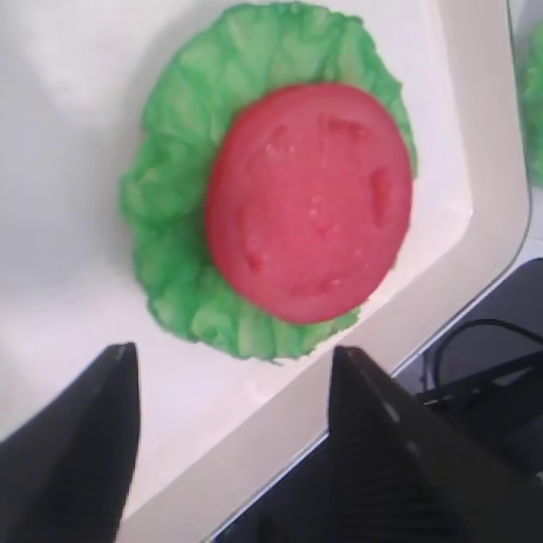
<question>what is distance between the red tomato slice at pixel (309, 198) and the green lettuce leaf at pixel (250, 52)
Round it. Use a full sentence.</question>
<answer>The distance separating the red tomato slice at pixel (309, 198) and the green lettuce leaf at pixel (250, 52) is roughly 5 cm.</answer>
